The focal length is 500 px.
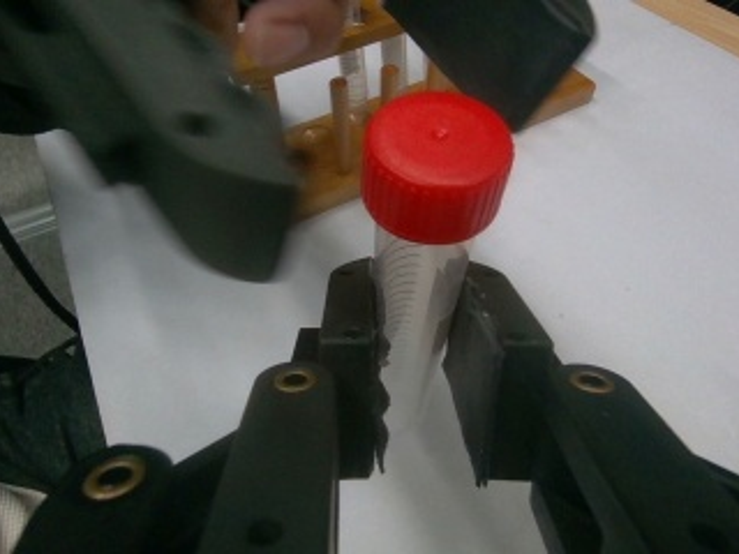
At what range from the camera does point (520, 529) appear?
0.197 meters

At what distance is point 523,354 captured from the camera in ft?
0.235

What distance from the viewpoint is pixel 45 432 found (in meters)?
0.288

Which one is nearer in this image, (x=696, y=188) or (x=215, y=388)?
(x=215, y=388)

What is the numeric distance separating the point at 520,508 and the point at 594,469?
168mm

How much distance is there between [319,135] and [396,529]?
0.766 feet

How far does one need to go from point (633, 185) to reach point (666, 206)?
23 mm

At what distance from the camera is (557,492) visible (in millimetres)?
70

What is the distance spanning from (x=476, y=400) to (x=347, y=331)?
0.95 inches

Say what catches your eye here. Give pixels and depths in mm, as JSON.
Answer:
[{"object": "red cap", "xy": [437, 148], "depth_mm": 55}]

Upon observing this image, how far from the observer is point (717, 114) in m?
0.351

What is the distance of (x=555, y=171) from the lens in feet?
1.047

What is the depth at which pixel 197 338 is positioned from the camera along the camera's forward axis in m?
0.252

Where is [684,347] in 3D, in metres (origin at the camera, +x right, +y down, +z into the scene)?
(0.152, 0.034, 0.243)

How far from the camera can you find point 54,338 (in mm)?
1026

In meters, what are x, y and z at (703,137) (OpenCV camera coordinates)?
(0.223, -0.094, 0.336)

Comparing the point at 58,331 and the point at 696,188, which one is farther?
the point at 58,331

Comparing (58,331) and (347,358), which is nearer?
(347,358)
